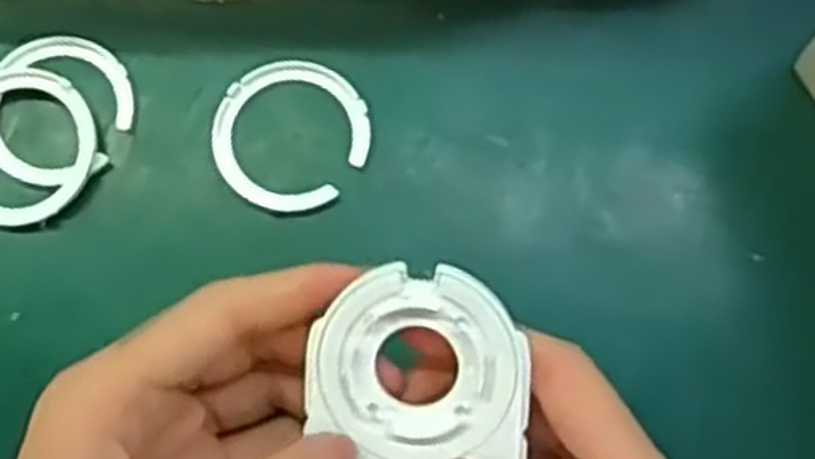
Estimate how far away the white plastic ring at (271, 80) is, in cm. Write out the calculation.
Edges: (210, 137), (371, 137)
Physical size: about 5.3 cm
Apparent size = 371 - 210 = 161 px
Focal length: about 1080 px
Depth = focal length * physical size / apparent size = 1080 * 5.3 / 161 = 35.6 cm
